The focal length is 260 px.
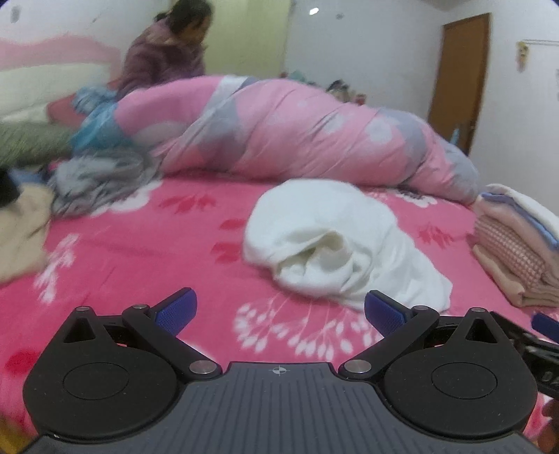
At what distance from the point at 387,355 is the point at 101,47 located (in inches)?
65.69

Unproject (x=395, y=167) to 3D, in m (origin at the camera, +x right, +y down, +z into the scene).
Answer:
(0.355, -0.198, 0.743)

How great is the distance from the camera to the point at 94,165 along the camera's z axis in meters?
0.489

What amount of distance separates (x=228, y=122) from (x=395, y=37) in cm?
241.0

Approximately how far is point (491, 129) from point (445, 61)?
1.008m

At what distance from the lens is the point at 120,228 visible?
1.359 feet

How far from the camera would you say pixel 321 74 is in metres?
2.112

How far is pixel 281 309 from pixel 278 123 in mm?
471

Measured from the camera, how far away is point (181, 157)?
61.0 cm

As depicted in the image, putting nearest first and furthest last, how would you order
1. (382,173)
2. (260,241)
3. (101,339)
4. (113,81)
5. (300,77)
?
(101,339) → (260,241) → (382,173) → (113,81) → (300,77)

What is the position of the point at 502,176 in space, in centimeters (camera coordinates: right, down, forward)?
(149.0, -36.8, 126.8)

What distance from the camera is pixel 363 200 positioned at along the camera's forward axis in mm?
500

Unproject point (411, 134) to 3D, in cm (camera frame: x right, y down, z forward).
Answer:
(42.2, -31.4, 73.6)

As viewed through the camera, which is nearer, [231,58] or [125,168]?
[125,168]

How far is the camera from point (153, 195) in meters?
0.553

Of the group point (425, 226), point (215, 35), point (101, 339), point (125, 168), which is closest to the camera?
point (101, 339)

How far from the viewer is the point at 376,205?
48.1cm

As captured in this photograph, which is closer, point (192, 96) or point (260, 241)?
point (260, 241)

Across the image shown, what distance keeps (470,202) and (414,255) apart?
0.781 meters

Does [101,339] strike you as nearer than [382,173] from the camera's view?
Yes

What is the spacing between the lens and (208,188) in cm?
62.0

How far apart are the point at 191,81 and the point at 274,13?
1625 millimetres

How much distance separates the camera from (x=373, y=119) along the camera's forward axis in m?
0.721
